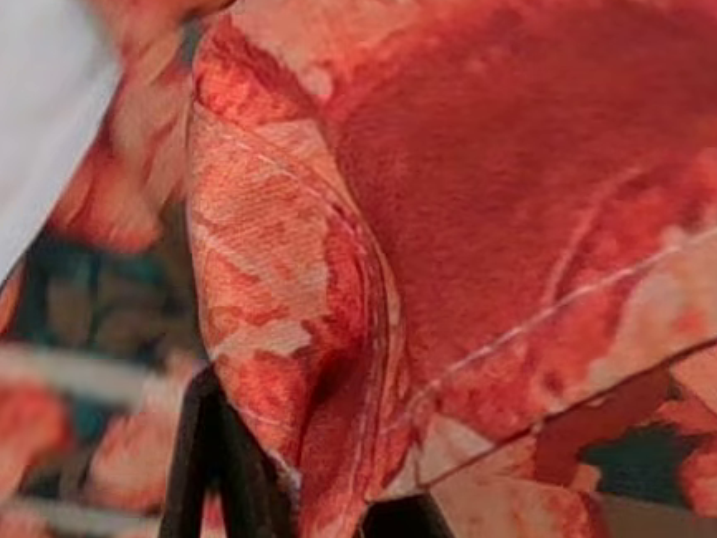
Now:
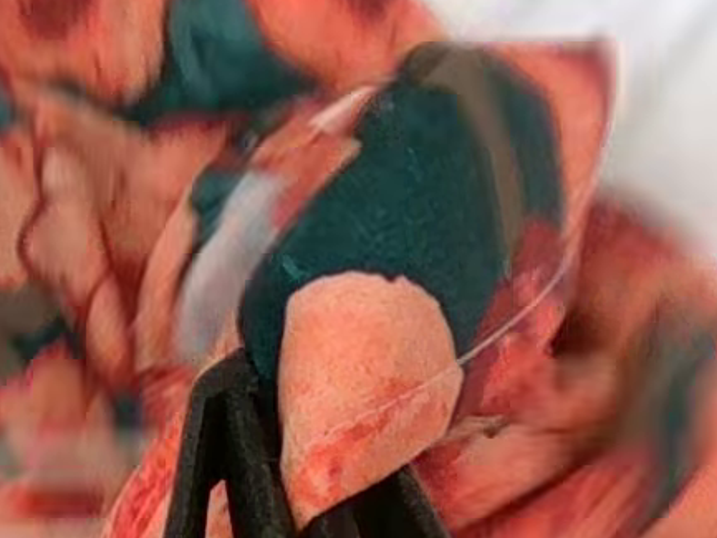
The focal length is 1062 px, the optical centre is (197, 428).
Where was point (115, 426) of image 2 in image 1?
hidden
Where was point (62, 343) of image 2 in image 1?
hidden
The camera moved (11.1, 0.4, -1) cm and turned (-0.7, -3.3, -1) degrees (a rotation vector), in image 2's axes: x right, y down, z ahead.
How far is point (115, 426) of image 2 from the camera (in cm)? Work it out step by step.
In image 1: hidden, so can't triangulate
Depth by eye ≈ 41.0 cm
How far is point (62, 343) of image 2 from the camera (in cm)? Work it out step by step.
In image 1: hidden, so can't triangulate
Depth by eye ≈ 42.6 cm
